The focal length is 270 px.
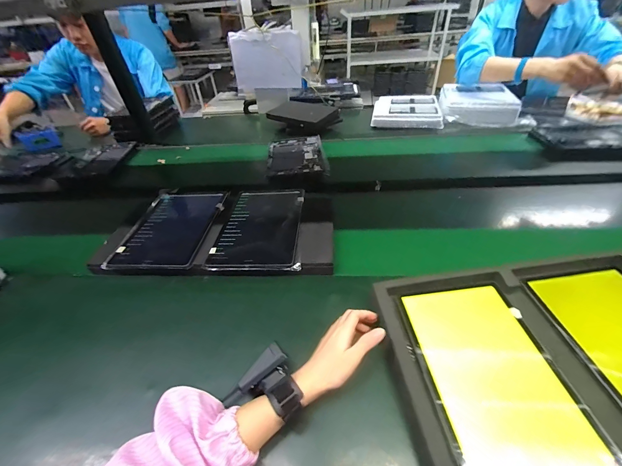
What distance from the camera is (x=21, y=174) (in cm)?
91.2

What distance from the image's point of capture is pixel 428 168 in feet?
3.703

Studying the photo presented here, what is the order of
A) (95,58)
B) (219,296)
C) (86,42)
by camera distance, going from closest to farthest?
(219,296) < (86,42) < (95,58)

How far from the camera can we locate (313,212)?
0.618m

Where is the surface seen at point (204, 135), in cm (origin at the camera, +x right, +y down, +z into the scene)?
(-62.5, -57.4, 160.6)

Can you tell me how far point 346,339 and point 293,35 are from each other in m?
1.197

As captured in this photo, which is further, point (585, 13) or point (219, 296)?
point (585, 13)

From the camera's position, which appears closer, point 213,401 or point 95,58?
point 213,401

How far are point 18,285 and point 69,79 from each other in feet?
4.193

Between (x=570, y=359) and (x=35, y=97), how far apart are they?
1.784 m

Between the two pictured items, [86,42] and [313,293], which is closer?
[313,293]

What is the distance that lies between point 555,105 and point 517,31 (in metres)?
0.315

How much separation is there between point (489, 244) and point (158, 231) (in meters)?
0.693

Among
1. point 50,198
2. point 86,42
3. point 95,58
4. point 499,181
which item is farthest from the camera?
point 95,58

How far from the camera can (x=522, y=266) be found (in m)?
0.449

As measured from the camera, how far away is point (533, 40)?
1.049 meters

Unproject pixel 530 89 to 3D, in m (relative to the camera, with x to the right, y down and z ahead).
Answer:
(0.934, -0.611, 1.165)

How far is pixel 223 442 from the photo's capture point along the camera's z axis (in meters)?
0.284

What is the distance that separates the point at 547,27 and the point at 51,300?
1703 mm

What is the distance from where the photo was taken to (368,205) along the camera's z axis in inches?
28.76

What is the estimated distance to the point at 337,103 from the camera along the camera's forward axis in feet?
4.252

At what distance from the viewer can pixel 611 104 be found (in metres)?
0.992

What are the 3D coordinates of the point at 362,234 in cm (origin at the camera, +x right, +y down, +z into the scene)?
(10.8, 0.4, 56.8)
